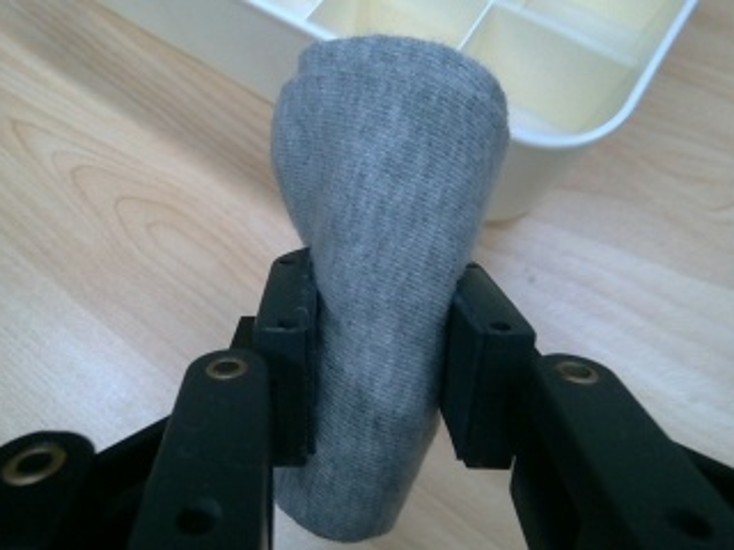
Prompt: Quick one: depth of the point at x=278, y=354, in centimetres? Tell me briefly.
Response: The point at x=278, y=354 sits 7.6 cm from the camera.

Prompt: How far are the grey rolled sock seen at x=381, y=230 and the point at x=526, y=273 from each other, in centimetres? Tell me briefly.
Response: Straight-line distance, the grey rolled sock seen at x=381, y=230 to the point at x=526, y=273: 14.4 cm.

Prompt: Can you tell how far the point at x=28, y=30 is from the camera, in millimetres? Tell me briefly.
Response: The estimated depth of the point at x=28, y=30 from the camera is 252 mm.

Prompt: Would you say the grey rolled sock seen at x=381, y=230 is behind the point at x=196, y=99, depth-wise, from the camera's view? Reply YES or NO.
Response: NO

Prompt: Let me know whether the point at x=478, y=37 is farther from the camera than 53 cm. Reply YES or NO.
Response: NO

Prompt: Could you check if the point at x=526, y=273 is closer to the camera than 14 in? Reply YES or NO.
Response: YES

